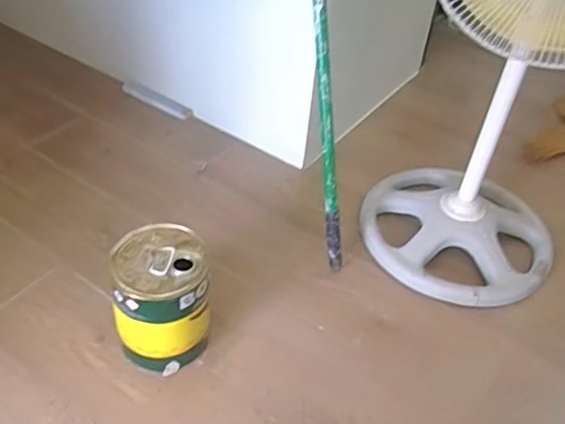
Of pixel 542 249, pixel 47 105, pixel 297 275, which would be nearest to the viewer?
pixel 297 275

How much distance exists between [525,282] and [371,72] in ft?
2.247

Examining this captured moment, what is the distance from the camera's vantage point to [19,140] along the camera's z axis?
144.2cm

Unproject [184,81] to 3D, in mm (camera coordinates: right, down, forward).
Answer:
(-279, -369, 1565)

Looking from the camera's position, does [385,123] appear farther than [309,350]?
Yes

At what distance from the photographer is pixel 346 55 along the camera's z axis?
4.259 feet

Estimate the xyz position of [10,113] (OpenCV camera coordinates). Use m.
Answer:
(-0.772, -0.280, 1.553)

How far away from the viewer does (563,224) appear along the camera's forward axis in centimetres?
138.2

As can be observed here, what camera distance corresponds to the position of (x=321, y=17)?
3.356 feet

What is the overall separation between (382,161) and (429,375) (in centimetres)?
66.4

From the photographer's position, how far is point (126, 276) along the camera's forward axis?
0.870 m

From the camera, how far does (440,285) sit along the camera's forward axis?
3.787ft

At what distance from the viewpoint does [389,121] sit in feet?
5.813

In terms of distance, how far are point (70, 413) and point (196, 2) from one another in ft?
3.323

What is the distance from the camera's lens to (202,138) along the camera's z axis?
5.047ft

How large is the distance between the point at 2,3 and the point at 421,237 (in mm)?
1764

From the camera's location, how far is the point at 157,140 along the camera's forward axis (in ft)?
4.905

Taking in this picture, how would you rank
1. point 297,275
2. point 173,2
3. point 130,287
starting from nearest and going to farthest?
point 130,287
point 297,275
point 173,2

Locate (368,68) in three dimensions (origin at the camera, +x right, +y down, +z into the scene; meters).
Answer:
(0.229, -0.380, 1.480)

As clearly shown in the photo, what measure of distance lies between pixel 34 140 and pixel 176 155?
376 millimetres

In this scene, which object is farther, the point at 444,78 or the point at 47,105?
the point at 444,78

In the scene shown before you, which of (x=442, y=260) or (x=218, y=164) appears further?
(x=218, y=164)

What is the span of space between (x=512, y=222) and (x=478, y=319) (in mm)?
286
